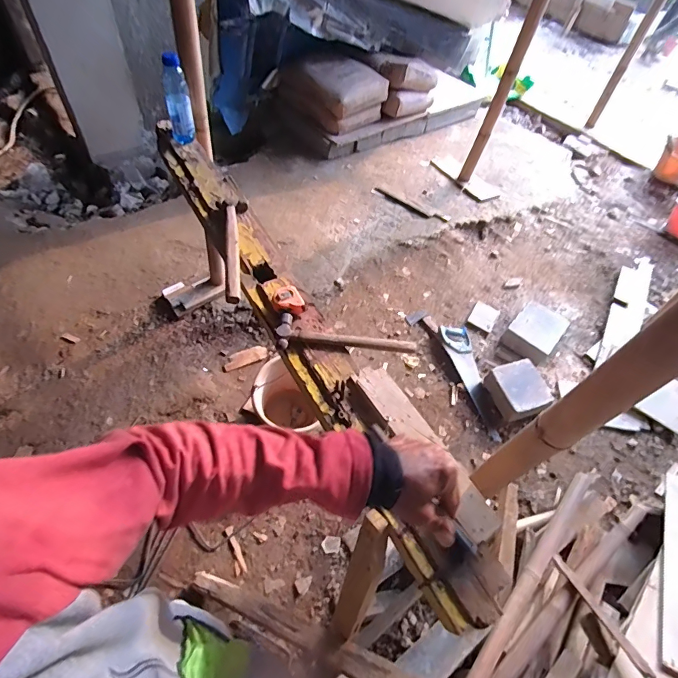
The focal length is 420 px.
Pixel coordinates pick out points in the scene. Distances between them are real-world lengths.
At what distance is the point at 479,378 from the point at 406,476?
1.624 metres

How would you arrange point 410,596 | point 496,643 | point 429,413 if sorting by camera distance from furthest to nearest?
1. point 429,413
2. point 496,643
3. point 410,596

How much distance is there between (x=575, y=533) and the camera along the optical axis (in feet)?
4.912

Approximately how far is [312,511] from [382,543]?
0.892 meters

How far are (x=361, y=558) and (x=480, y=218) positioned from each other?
7.567ft

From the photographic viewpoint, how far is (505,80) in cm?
231.4

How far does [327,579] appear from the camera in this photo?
4.503 ft

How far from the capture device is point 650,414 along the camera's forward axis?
189.1 cm

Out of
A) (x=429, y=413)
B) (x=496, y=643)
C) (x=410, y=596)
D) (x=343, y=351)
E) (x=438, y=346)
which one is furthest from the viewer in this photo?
(x=438, y=346)

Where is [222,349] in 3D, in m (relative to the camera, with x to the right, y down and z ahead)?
(-0.528, 0.049, 1.887)

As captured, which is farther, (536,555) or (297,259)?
(297,259)

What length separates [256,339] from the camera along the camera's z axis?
1.939 m

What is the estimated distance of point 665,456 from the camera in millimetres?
1823

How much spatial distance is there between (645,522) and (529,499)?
0.377 m

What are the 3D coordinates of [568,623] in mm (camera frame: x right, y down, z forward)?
(698, 865, 1273)

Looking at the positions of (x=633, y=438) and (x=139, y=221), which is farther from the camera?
(x=139, y=221)

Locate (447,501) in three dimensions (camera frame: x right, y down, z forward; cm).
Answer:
(11.4, 17.1, 44.1)

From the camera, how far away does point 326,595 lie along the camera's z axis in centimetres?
134.2

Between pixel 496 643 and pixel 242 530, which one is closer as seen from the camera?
pixel 496 643

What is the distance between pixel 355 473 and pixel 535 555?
1296mm

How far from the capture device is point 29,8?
1909mm

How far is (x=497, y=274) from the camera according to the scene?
2455mm

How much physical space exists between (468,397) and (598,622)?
88.1 cm
